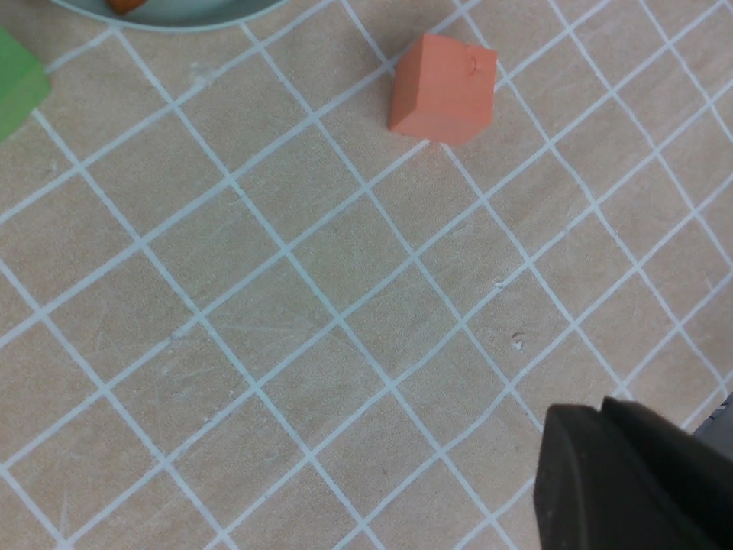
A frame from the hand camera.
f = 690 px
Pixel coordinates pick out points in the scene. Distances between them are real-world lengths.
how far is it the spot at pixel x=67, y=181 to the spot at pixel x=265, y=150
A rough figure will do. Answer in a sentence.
My estimate is 87 mm.

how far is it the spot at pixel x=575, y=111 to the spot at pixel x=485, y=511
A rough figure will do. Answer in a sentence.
My estimate is 210 mm.

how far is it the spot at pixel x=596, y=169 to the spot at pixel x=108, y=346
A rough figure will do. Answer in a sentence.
My estimate is 260 mm.

